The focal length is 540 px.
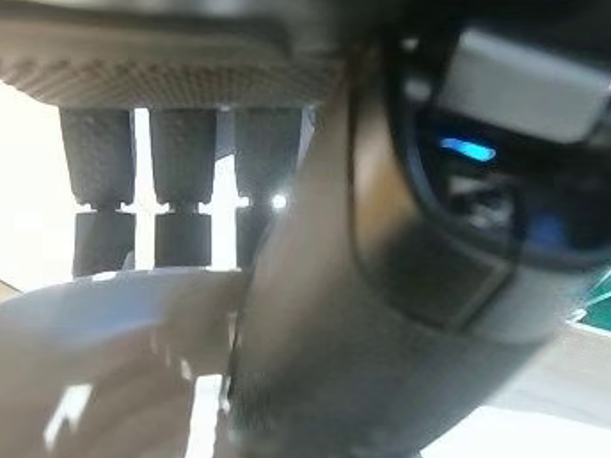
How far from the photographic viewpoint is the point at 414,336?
5.5cm

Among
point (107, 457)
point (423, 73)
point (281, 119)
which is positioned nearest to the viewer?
point (423, 73)

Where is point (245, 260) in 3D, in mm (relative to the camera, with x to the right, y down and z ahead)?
(-14, 8, 129)

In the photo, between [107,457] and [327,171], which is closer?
[327,171]

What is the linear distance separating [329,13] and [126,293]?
0.058m

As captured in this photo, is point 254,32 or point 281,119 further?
point 281,119

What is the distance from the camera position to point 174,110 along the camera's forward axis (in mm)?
110

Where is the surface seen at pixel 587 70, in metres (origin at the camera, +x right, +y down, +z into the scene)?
(0.025, -0.014, 0.054)

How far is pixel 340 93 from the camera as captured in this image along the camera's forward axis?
2.30 inches

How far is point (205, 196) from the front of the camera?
0.137 meters

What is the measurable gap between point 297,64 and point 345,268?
25mm

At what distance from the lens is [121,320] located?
0.290 feet

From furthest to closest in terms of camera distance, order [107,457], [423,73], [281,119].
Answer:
[281,119] > [107,457] > [423,73]

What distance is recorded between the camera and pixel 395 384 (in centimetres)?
6.1

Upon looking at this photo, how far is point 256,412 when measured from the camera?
0.259ft

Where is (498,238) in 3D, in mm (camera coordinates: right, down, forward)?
(16, 1, 48)

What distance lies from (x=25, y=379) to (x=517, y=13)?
0.081 m

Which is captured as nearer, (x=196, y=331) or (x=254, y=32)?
(x=254, y=32)

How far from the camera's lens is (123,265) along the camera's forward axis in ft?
0.414

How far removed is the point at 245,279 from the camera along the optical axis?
0.294ft

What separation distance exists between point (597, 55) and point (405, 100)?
18mm
